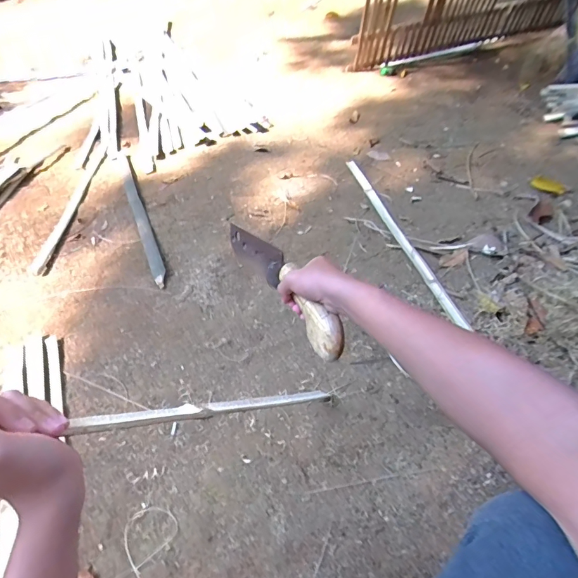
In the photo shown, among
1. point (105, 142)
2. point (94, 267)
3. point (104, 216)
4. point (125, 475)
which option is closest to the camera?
point (125, 475)

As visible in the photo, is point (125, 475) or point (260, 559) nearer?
point (260, 559)

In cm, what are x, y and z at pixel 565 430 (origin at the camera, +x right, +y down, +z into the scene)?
(20.3, 10.4, 29.5)

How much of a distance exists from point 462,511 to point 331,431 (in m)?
0.263

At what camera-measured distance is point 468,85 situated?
242.9 centimetres

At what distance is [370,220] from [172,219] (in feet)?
2.162

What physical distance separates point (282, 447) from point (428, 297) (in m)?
0.529

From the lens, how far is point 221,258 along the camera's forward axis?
1.211 meters

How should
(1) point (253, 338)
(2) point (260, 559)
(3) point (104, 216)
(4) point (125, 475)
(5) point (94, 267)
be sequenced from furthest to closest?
1. (3) point (104, 216)
2. (5) point (94, 267)
3. (1) point (253, 338)
4. (4) point (125, 475)
5. (2) point (260, 559)

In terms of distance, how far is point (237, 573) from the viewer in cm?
66.0

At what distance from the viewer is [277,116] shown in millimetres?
2033

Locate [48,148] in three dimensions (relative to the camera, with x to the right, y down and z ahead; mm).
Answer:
(-1151, -672, 1921)

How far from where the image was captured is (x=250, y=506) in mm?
724

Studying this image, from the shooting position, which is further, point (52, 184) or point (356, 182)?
point (52, 184)

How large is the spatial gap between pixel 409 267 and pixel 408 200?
38.2 cm

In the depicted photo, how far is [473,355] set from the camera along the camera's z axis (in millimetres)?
361

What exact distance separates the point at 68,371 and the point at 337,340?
0.750 meters

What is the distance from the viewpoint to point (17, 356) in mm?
1008

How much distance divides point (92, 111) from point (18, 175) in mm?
771

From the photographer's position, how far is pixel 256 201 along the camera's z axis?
1.448 metres

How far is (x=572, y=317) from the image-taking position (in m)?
0.858

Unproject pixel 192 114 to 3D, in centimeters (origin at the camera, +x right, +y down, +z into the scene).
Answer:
(-49.8, -89.9, 206.7)

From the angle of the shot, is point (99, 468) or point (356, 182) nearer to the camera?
point (99, 468)
